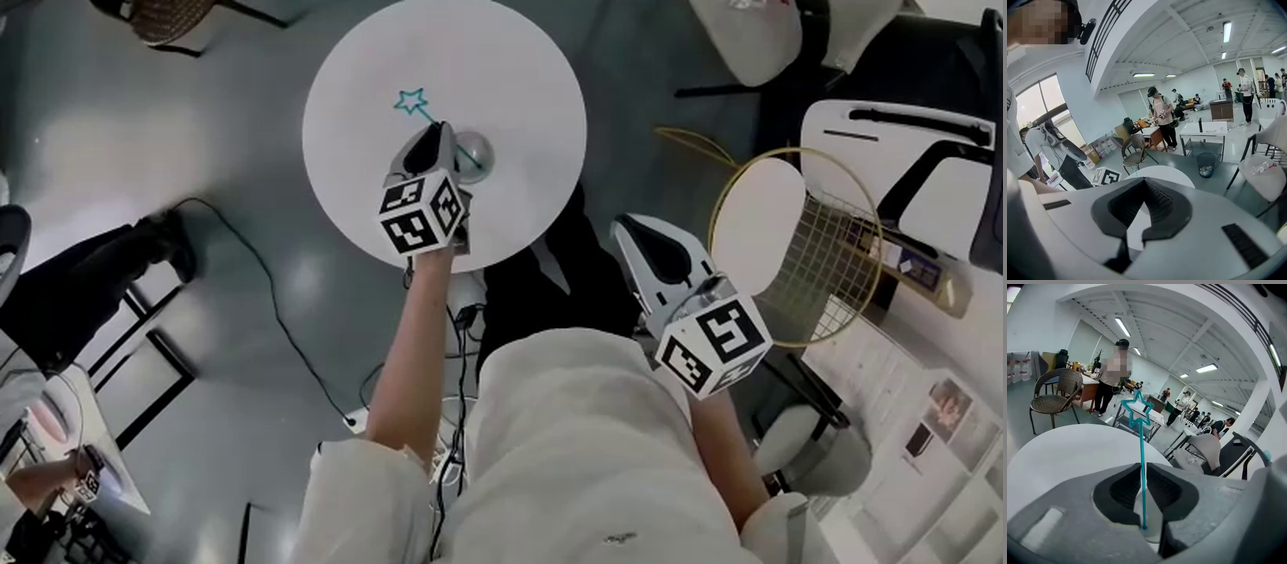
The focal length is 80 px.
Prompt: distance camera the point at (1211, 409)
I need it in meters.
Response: 4.79 metres.

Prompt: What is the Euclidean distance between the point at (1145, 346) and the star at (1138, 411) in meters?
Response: 4.57 metres.

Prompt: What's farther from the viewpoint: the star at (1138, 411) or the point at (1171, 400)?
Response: The point at (1171, 400).

